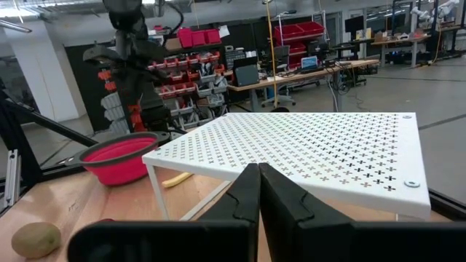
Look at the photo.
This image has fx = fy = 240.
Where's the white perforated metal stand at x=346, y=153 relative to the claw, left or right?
right
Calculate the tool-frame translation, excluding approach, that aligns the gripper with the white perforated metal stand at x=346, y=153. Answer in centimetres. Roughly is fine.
right by 11, then down by 5
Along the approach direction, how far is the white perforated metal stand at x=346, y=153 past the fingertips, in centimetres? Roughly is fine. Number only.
13
